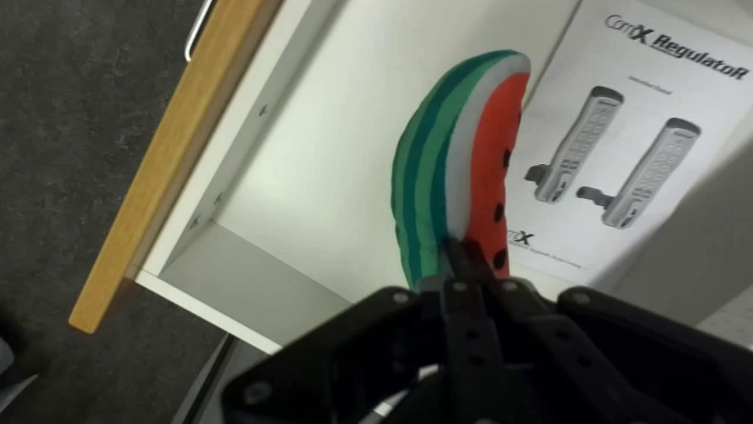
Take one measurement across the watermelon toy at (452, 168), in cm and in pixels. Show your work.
True size: about 4.7 cm
Edge pixels: (393, 162), (505, 174)
Size in pixels = sqrt((505 - 393)^2 + (174 - 162)^2) = 113 px
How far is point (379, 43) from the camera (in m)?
0.313
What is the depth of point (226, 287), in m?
0.345
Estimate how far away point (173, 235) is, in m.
0.294
